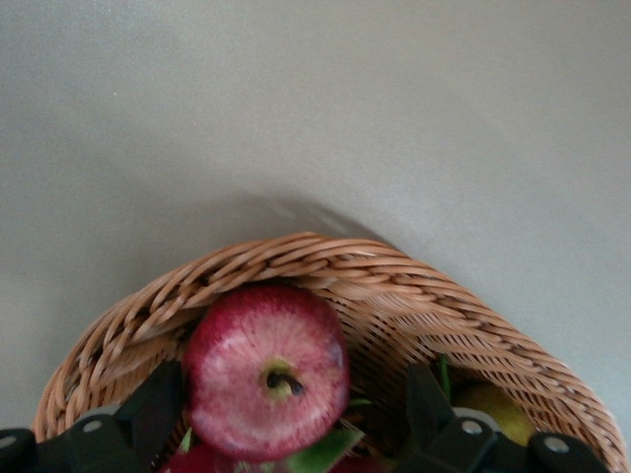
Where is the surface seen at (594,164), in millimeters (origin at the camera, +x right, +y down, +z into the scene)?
(175, -49, 240)

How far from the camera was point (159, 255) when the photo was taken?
0.702 ft

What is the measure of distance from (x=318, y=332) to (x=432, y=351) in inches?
4.40

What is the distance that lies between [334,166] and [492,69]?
106 mm

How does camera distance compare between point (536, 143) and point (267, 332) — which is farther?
point (536, 143)

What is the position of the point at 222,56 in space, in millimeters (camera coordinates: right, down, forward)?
(-49, -94, 194)

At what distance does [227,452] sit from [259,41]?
0.621ft

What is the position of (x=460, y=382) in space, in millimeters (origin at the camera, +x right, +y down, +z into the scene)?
(89, 89, 238)

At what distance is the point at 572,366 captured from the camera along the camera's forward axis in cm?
27.7

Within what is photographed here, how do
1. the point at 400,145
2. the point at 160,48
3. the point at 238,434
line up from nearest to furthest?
1. the point at 238,434
2. the point at 160,48
3. the point at 400,145

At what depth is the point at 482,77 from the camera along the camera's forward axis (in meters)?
0.216

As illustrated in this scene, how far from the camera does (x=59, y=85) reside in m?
0.186

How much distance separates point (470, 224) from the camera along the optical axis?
0.238m

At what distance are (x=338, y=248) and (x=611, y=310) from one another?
0.233m

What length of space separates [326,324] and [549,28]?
0.688ft

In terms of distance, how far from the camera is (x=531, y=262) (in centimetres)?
25.1

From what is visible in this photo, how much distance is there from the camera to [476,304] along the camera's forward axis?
18.1cm

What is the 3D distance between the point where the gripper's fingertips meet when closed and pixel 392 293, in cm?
6.1

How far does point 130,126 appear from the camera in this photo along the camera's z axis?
19.5cm

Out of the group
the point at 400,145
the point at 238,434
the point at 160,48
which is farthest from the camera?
the point at 400,145

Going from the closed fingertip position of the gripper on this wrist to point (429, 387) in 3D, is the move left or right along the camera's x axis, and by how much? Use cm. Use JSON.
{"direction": "right", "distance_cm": 4.8}

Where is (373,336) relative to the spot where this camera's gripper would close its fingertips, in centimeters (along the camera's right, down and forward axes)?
(4.3, -0.5, 6.3)

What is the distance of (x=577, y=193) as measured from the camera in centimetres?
24.3

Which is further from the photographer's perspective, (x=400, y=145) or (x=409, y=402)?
(x=400, y=145)

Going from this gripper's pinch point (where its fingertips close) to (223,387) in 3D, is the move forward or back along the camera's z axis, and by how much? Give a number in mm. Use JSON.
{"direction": "back", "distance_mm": 25}

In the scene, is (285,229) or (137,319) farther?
(285,229)

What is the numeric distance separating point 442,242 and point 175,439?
191 mm
